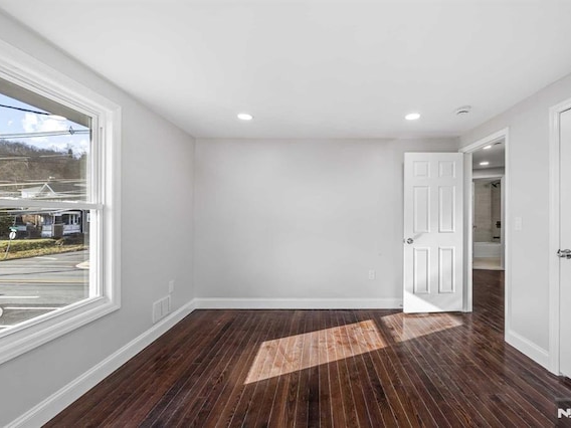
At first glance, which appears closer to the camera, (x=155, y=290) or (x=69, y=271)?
(x=69, y=271)

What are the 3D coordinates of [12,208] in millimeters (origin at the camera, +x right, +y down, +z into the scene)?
(-1628, -32, 1809)

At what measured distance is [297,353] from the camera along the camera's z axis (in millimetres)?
2737

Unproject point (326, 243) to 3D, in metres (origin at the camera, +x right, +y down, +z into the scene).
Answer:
(0.58, 0.42, 4.10)

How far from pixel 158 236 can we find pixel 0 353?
5.46 ft

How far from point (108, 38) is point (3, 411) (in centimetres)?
221

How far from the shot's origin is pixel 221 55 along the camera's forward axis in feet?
6.58

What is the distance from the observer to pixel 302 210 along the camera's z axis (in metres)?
4.13

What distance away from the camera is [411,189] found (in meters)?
3.86

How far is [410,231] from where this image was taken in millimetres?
3856

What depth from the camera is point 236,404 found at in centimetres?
201

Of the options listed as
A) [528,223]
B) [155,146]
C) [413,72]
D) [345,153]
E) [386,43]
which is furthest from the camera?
[345,153]

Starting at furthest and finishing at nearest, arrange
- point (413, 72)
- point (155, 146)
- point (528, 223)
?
1. point (155, 146)
2. point (528, 223)
3. point (413, 72)

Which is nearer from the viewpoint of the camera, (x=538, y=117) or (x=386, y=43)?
(x=386, y=43)

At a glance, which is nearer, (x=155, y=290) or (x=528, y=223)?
(x=528, y=223)

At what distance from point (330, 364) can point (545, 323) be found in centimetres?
187

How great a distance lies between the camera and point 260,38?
5.91ft

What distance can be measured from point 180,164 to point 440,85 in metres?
2.99

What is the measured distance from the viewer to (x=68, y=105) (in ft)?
7.25

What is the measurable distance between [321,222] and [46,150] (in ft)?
9.90

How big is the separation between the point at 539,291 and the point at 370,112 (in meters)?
2.27

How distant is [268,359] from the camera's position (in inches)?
104

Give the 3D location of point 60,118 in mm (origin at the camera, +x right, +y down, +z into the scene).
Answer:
(-1626, -696, 2182)
